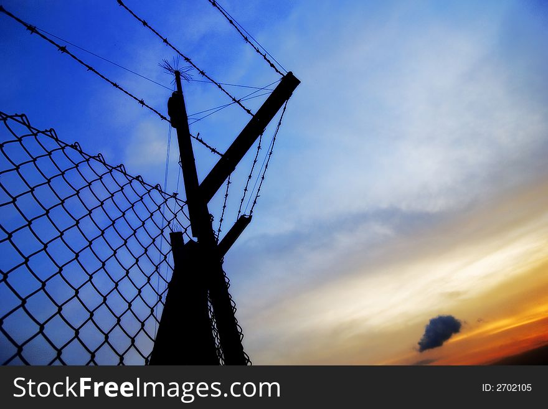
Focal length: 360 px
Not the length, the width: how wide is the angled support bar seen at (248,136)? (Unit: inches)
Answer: about 1.8in
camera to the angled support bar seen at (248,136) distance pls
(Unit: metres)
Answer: about 1.056m
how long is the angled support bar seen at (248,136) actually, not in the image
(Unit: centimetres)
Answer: about 45.0cm
